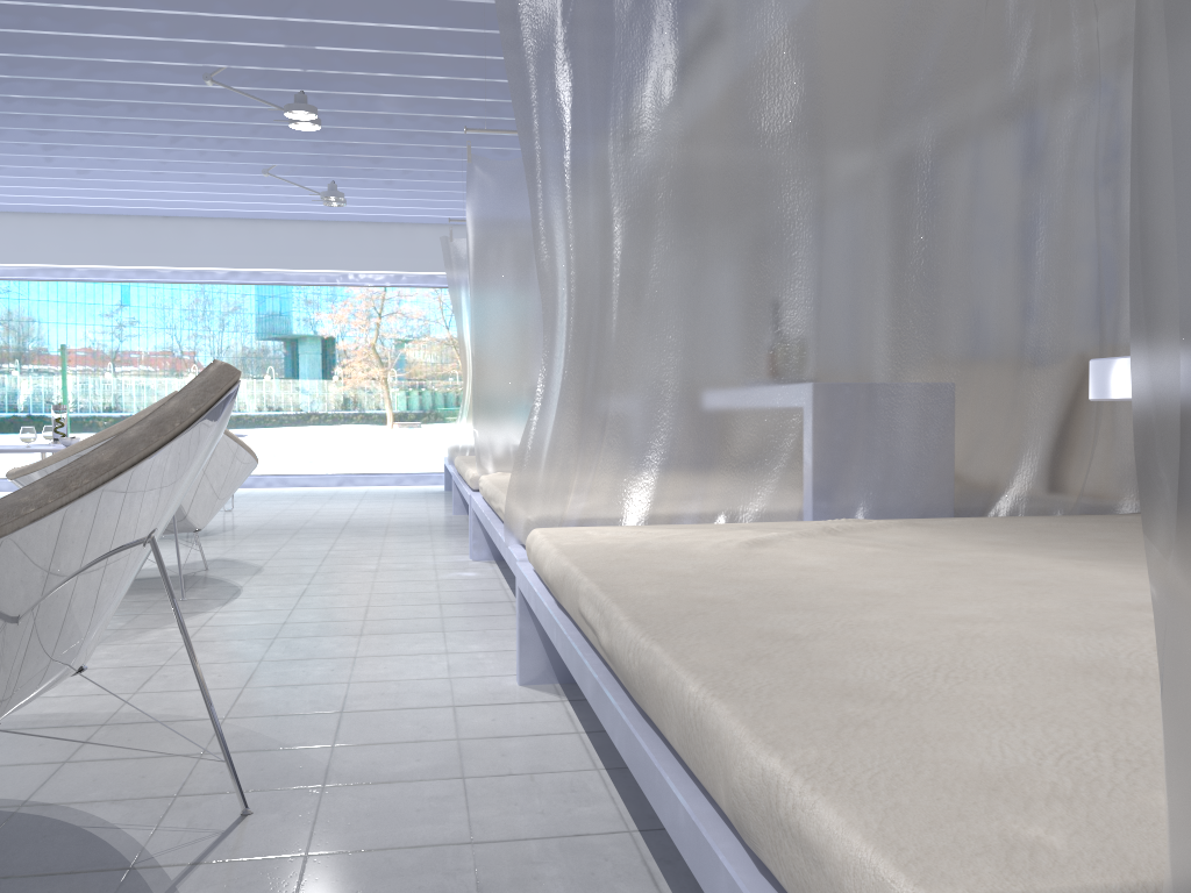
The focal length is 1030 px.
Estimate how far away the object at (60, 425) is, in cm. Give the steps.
Endpoints: (59, 404), (59, 443)
Actual span ~ 17.8 cm
Span in pixels = 443 - 404 = 39 px
Distance from the camera = focal length * actual span / span in pixels = 1030 * 17.8 / 39 = 470.1 cm
